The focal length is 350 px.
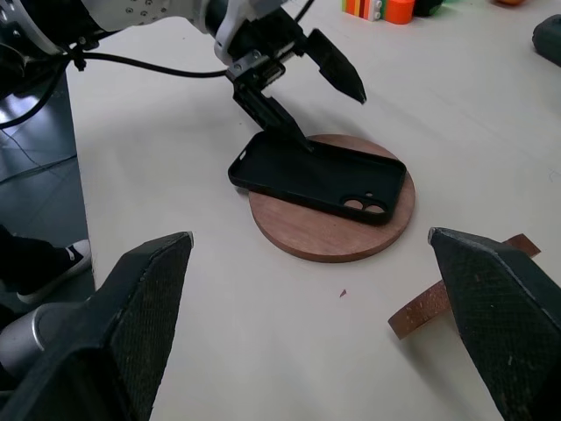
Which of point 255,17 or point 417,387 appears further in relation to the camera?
point 255,17

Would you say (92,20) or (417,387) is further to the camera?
(92,20)

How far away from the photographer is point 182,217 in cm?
29.9

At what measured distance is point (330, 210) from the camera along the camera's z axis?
276mm

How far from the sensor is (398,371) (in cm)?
20.9

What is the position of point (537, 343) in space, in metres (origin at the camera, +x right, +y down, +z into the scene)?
(0.046, 0.024, 0.061)

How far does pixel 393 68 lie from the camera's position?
42.6 cm

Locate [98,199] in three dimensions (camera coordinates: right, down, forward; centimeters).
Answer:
(-17.0, -1.0, 32.0)

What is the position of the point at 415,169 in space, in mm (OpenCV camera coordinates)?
(124, -37, 316)

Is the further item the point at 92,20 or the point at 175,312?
the point at 92,20

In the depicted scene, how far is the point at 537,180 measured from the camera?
0.30m

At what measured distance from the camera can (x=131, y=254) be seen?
78mm

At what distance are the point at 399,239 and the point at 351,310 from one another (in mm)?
72

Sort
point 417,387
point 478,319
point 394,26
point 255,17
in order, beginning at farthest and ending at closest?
point 394,26
point 255,17
point 417,387
point 478,319

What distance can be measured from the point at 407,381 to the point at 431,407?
0.058ft

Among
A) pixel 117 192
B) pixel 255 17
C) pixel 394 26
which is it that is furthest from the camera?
pixel 394 26

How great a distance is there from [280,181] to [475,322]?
0.23 meters

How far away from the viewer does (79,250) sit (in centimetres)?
108.0

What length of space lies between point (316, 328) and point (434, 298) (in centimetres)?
8.8

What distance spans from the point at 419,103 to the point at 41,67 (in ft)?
1.21

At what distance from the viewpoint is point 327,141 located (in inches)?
13.03

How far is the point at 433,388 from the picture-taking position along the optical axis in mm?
202

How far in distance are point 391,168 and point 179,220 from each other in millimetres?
189
